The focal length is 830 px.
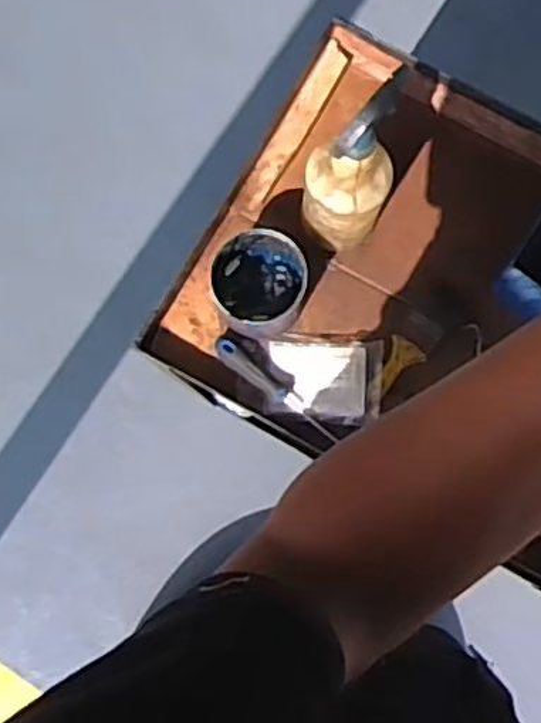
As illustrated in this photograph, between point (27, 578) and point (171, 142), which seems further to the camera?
point (171, 142)

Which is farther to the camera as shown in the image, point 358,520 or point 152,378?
point 152,378

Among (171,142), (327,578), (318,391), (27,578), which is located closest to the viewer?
(327,578)

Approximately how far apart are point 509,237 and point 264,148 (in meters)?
0.307

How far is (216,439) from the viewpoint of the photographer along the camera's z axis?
5.485ft

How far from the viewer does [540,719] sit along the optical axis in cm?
159.2

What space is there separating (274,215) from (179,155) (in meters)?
1.220

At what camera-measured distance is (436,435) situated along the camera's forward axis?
34.8 cm

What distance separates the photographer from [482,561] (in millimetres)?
359

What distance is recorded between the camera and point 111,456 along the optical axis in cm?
165.5

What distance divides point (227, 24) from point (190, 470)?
118.0 cm

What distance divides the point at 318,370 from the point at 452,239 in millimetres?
222

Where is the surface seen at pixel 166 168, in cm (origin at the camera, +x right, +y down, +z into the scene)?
(-26.5, -49.5, 208.8)

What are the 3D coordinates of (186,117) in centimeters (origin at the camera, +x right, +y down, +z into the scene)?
(-21.3, -62.3, 206.9)

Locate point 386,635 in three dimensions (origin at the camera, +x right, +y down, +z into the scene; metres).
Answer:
(0.050, 0.117, 0.364)

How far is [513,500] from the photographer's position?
1.127 feet

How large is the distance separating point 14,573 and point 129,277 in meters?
0.622

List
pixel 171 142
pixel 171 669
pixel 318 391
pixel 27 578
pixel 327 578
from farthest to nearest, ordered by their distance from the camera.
pixel 171 142 > pixel 27 578 > pixel 318 391 > pixel 327 578 > pixel 171 669

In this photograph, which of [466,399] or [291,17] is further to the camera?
[291,17]

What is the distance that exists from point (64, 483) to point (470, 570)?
1.389 m

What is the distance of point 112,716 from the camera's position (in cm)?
29.1

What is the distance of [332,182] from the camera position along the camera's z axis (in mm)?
786

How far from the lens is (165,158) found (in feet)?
6.824
